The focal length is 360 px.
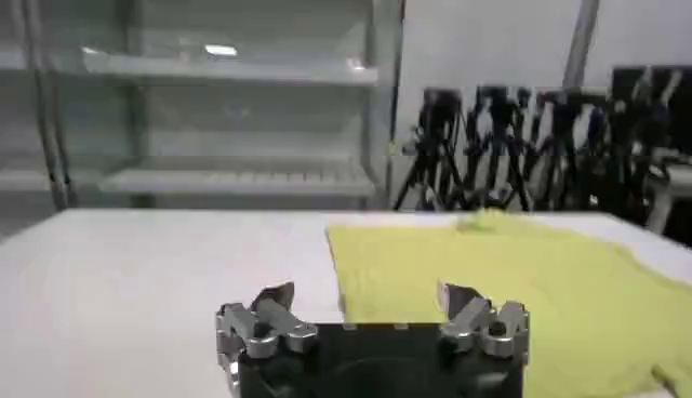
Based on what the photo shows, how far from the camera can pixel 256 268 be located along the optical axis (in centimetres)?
49.7

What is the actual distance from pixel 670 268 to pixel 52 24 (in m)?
1.514

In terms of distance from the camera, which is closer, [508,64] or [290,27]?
[290,27]

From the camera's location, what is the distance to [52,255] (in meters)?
0.504

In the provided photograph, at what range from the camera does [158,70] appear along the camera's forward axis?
40.69 inches

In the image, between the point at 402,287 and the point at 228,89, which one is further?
the point at 228,89

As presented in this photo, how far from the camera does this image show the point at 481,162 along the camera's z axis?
144.8 cm

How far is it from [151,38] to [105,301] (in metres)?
1.295

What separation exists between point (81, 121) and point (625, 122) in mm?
2016

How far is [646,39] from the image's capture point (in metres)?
1.796

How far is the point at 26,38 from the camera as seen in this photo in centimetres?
91.2

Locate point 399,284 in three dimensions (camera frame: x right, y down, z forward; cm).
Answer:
(6.9, 10.7, 46.9)

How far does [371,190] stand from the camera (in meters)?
1.177

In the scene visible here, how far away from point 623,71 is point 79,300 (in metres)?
2.224

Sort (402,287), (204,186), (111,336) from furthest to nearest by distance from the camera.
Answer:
1. (204,186)
2. (402,287)
3. (111,336)

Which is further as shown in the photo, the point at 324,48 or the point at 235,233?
the point at 324,48

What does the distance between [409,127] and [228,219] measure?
49.02 inches

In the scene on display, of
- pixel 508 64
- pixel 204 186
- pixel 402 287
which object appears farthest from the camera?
pixel 508 64

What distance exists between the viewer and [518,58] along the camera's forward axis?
1.756 m

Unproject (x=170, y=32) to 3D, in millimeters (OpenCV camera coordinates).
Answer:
(-680, -657, 1363)

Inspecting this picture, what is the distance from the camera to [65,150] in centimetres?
100.9

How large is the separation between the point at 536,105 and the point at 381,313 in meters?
1.502

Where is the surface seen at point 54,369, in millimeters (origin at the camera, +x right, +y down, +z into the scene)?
(-259, 147, 314)
